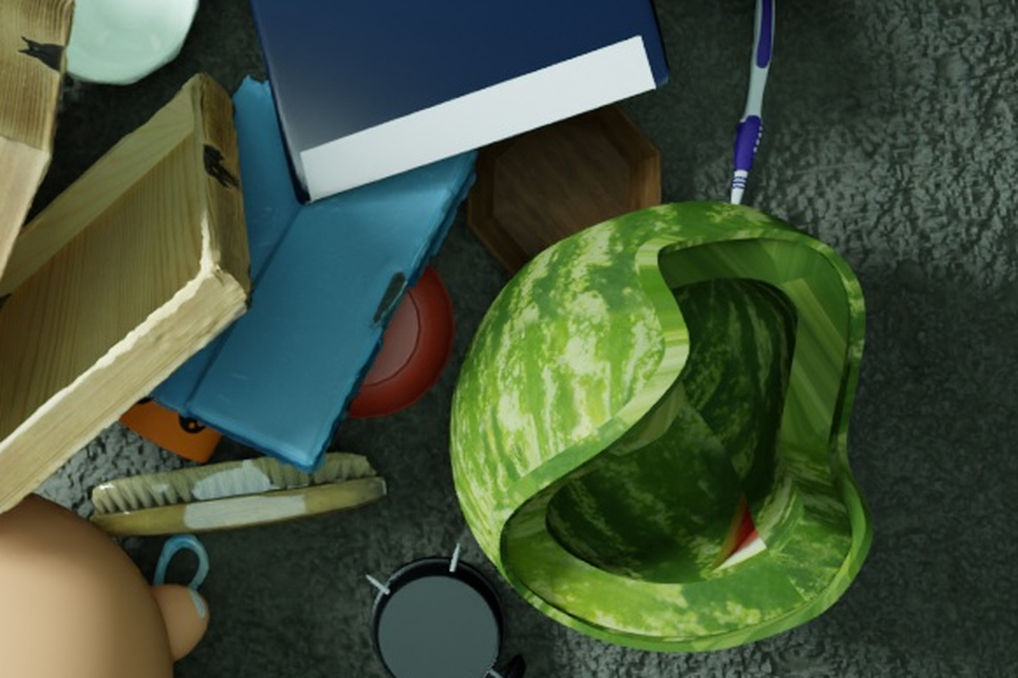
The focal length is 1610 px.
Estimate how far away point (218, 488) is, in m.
1.021
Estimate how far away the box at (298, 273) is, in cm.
99.3
